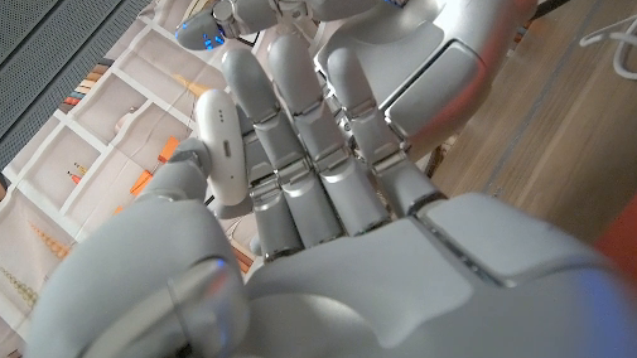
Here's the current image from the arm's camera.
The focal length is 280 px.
What's the distance from my viewpoint to the spot at pixel (25,315)? (in cm)
Answer: around 54.9 centimetres
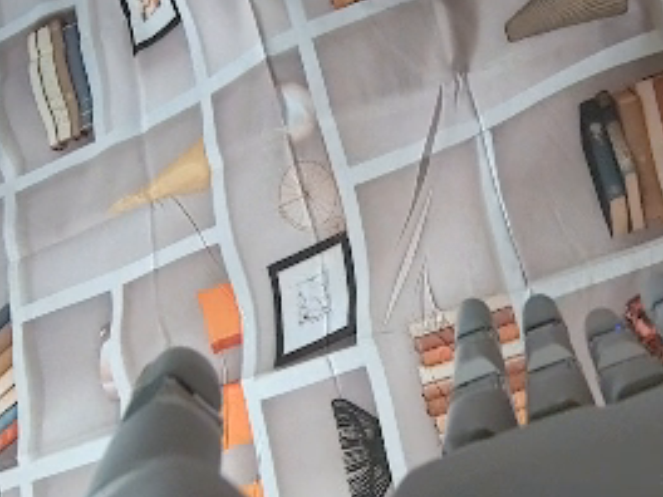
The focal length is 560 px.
What's the distance from my viewpoint to the spot at pixel (305,166)? (in cm)
Answer: around 61.6 centimetres
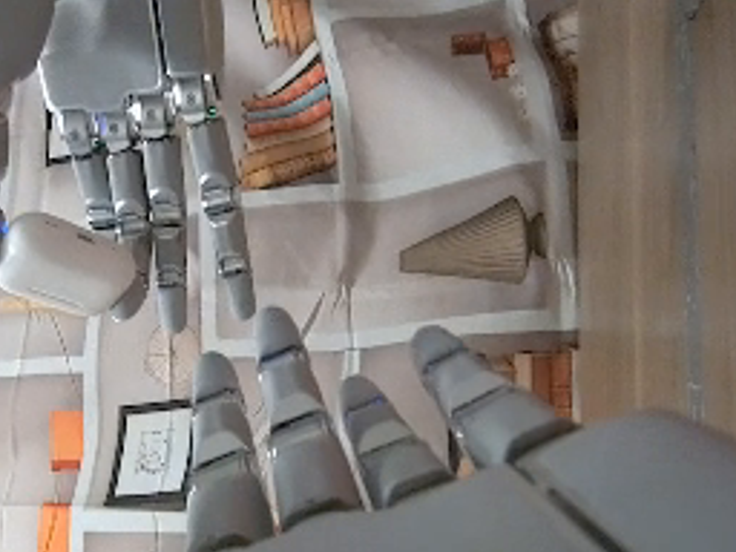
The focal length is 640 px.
What's the distance from my viewpoint to the spot at pixel (369,188)? (in cm)
Answer: around 71.2 centimetres
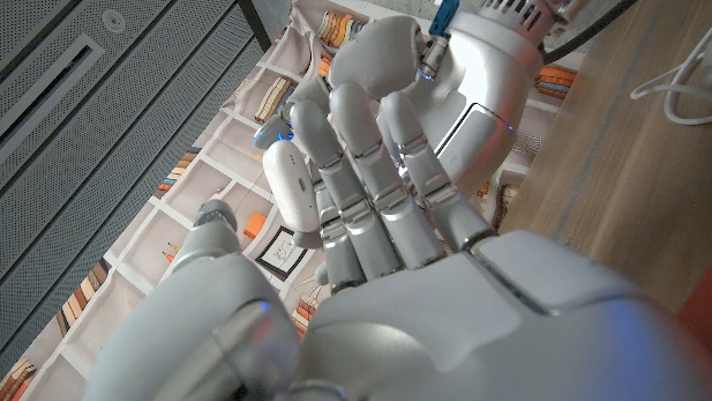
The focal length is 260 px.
What's the distance from my viewpoint to the spot at pixel (152,54)? (in cm)
Answer: around 115.9 centimetres
